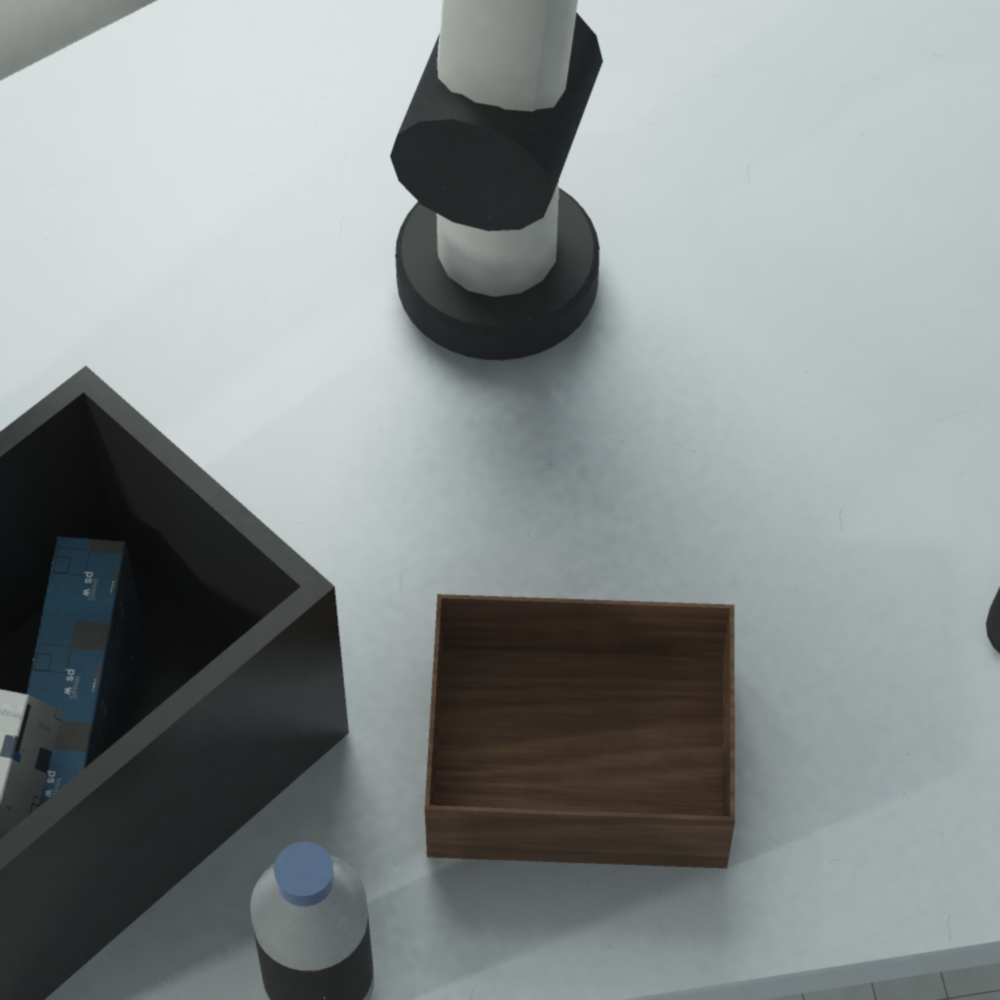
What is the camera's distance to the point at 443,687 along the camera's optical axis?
1.649m

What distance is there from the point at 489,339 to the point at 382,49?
0.267 m

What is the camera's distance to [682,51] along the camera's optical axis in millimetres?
1906

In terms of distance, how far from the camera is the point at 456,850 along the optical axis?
1.586 m

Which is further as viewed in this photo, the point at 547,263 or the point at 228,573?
the point at 547,263

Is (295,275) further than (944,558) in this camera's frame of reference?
Yes

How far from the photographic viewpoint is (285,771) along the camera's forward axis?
1.602 metres

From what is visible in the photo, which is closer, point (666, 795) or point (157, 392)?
point (666, 795)

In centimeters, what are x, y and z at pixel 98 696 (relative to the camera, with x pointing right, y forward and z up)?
(-22.0, 155.2, -10.8)

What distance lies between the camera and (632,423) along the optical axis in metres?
1.749

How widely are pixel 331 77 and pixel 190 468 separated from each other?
45.3 centimetres

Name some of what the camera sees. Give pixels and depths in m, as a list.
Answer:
- bin (582,731): 1.634 m

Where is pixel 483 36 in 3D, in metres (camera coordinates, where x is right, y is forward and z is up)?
(-0.009, 1.551, 0.254)

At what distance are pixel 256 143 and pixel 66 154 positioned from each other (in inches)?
4.91

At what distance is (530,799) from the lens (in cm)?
161.1

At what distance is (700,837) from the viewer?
1559 millimetres

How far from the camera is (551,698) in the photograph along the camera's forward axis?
1.645 meters

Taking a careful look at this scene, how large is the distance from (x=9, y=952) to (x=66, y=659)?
0.562 ft
